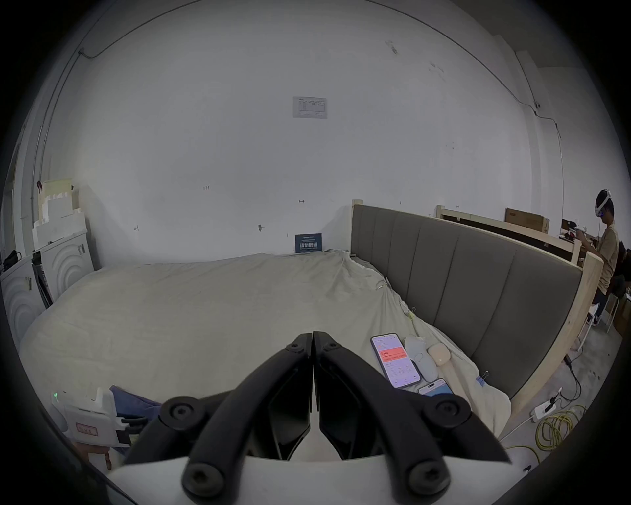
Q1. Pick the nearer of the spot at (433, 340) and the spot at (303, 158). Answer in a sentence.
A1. Between the spot at (303, 158) and the spot at (433, 340), the nearer to the camera turns out to be the spot at (433, 340).

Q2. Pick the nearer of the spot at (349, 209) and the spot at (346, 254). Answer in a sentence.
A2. Between the spot at (346, 254) and the spot at (349, 209), the nearer to the camera turns out to be the spot at (346, 254).

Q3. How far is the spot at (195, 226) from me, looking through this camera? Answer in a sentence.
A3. In camera coordinates, the spot at (195, 226) has a depth of 41.5 in.

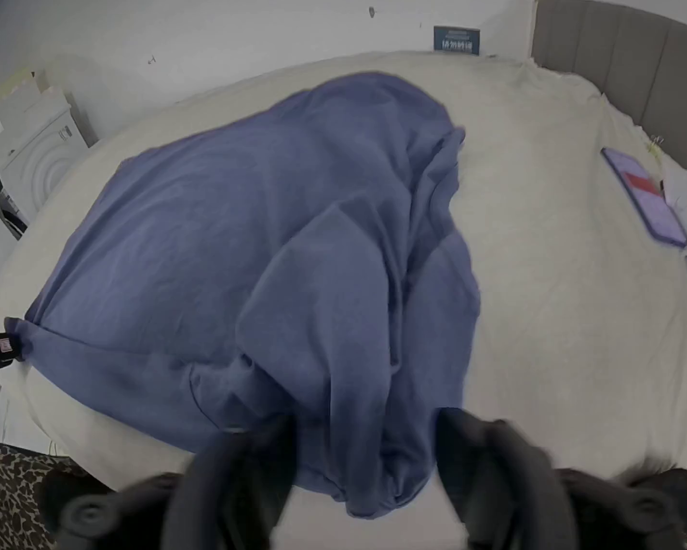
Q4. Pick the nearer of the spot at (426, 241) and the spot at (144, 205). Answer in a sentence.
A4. Between the spot at (144, 205) and the spot at (426, 241), the nearer to the camera turns out to be the spot at (426, 241).

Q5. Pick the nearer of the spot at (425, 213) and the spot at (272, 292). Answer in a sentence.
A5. Between the spot at (272, 292) and the spot at (425, 213), the nearer to the camera turns out to be the spot at (272, 292).

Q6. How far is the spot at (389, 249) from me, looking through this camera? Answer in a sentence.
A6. In camera coordinates, the spot at (389, 249) has a depth of 7.2 in.

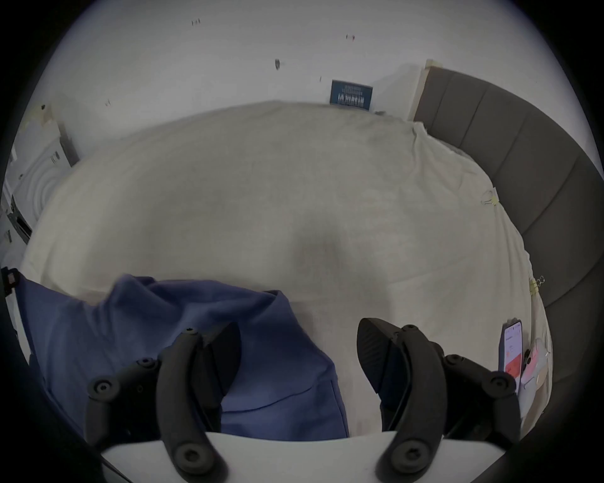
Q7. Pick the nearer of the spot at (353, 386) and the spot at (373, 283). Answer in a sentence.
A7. Between the spot at (373, 283) and the spot at (353, 386), the nearer to the camera turns out to be the spot at (353, 386).

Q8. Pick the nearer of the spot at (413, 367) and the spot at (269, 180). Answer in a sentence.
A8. Between the spot at (269, 180) and the spot at (413, 367), the nearer to the camera turns out to be the spot at (413, 367).

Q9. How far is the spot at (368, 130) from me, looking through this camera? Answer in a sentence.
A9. In camera coordinates, the spot at (368, 130) has a depth of 14.7 in.

